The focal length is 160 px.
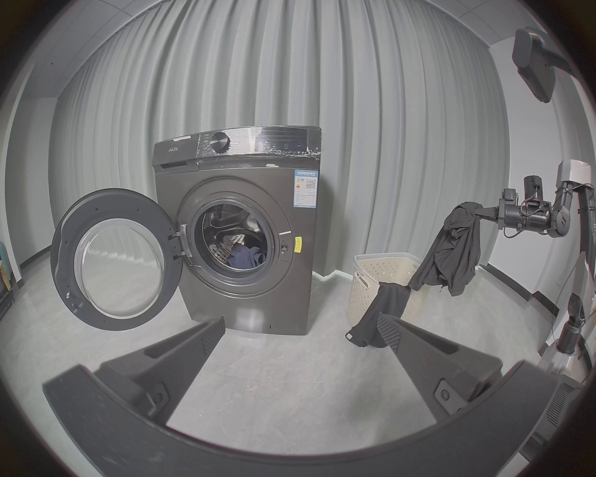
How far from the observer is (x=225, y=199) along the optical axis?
0.48 meters

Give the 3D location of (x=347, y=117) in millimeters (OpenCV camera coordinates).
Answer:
(298, -731, 817)

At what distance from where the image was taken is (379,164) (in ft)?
3.10

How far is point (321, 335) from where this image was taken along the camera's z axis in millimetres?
716

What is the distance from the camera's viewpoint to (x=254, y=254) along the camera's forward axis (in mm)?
732

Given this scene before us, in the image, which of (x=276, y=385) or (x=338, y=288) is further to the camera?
(x=338, y=288)

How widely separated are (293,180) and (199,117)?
38.03 inches

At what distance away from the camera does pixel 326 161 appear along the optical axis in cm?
93.6

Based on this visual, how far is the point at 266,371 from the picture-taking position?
0.53 m

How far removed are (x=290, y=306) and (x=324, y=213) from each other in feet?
2.08

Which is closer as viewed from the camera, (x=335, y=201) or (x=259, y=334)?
(x=259, y=334)

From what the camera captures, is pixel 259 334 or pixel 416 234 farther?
pixel 416 234

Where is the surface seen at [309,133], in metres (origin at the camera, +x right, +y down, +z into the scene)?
(0.033, -0.293, 0.404)

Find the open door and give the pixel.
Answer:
(114, 258)

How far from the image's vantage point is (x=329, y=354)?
2.015 feet

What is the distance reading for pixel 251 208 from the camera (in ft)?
1.61

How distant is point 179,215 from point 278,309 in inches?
21.16

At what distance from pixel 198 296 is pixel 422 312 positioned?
1.27 meters
